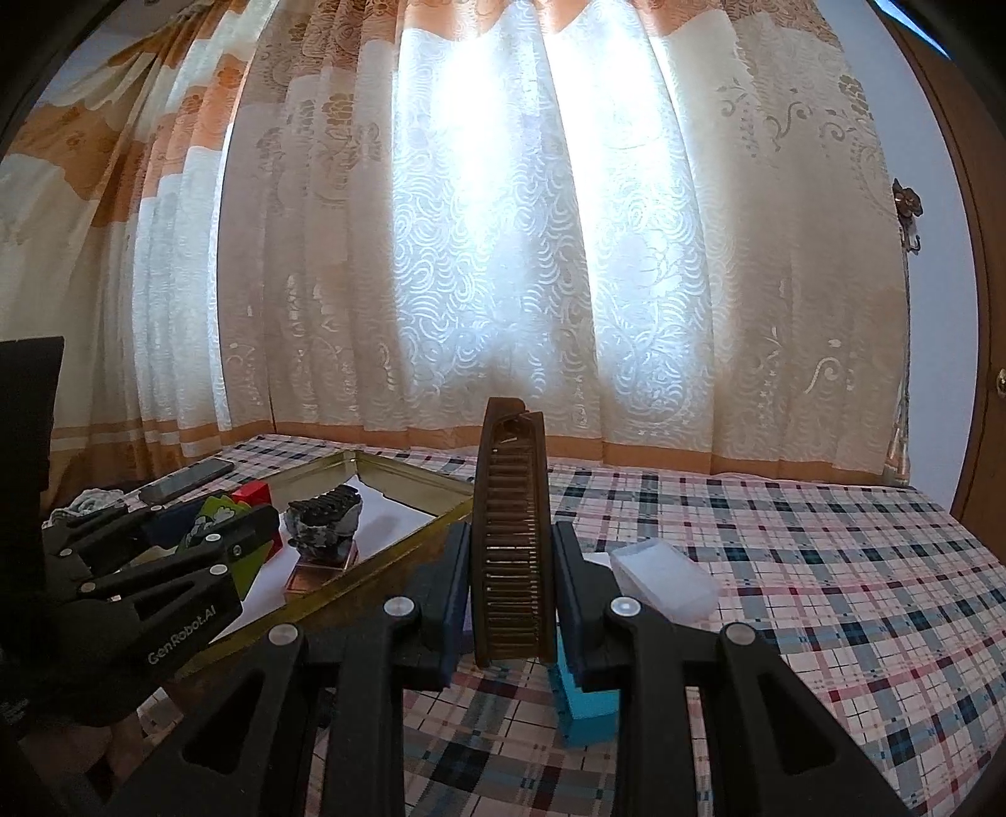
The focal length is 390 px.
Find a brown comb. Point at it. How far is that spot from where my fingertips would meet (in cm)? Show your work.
Where the fingertips would meet: pixel (510, 539), depth ≈ 12.9 cm
Brown comb: pixel (511, 517), depth ≈ 11.8 cm
Ahead = object depth - fingertip depth = 11.8 - 12.9 = -1.1 cm
Right of the fingertips ≈ 0.0 cm
Down from the fingertips ≈ -1.0 cm
Total distance = √(ahead² + right² + down²) = √((-1.1)² + 0.0² + (-1.0)²) = 1.5 cm
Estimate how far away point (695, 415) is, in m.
0.439
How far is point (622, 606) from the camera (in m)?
0.075
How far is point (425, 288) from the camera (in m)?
0.480
